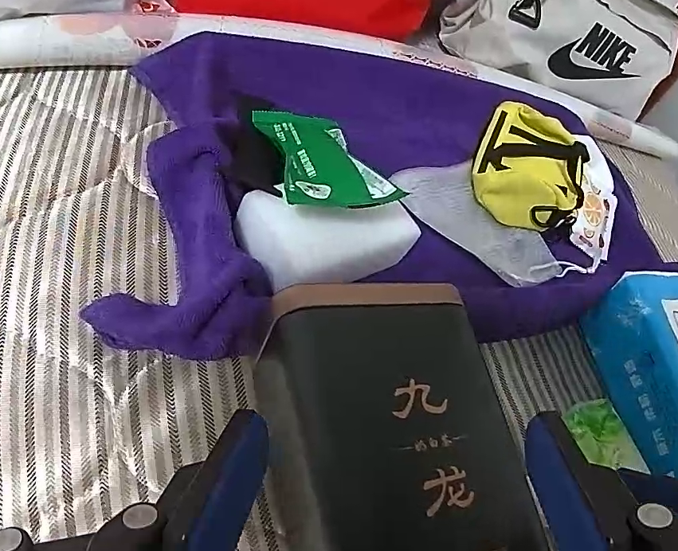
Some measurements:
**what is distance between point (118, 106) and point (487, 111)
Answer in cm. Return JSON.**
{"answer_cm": 28.3}

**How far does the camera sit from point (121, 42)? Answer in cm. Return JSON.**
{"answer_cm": 27.0}

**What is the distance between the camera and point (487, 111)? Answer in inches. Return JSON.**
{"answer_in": 14.9}

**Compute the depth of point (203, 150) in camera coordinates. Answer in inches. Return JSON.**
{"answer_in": 8.7}

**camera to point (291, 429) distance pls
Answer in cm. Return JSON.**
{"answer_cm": 15.4}

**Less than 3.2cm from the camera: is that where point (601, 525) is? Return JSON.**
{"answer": false}

